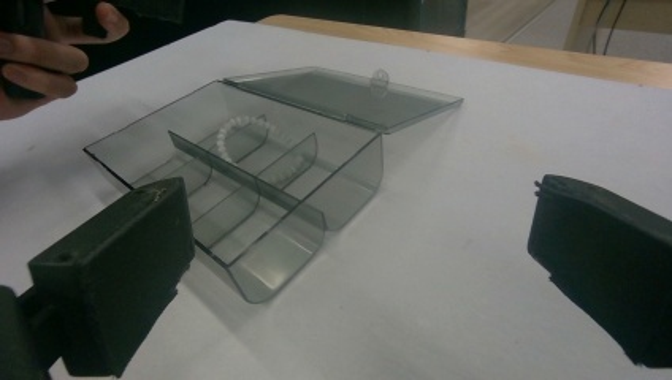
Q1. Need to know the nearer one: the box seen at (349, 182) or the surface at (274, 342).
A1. The surface at (274, 342)

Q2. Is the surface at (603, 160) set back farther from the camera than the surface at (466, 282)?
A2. Yes

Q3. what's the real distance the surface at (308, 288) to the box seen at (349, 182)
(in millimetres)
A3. 65 millimetres

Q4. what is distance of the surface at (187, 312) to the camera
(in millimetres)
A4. 189 millimetres

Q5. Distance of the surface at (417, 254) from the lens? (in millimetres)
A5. 197 millimetres

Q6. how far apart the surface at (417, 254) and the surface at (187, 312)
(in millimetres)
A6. 132 millimetres

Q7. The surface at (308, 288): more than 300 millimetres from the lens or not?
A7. No

